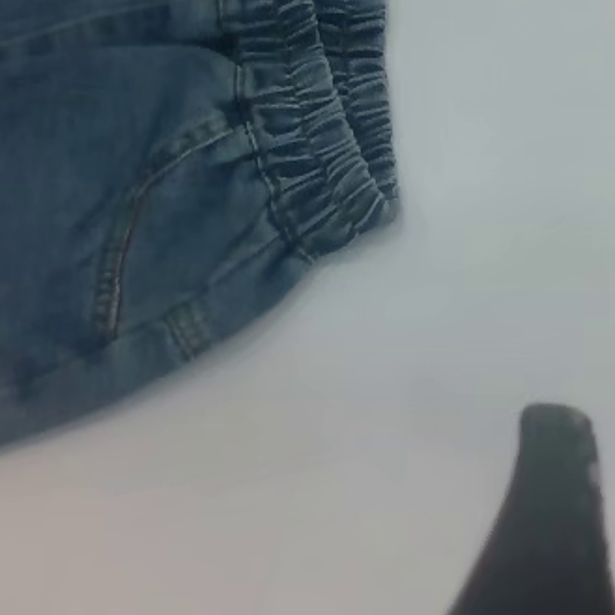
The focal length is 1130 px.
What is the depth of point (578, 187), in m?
0.489
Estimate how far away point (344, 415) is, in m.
0.443
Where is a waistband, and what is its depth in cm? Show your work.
Pixel: (316, 57)
Edges: (236, 49), (381, 43)
Span in pixels = sqrt((381 - 236)^2 + (49 - 43)^2) = 145 px
Real span: about 6.6 cm
Distance = focal length * real span / span in pixels = 1130 * 6.6 / 145 = 51.4 cm
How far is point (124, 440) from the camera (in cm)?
44.4
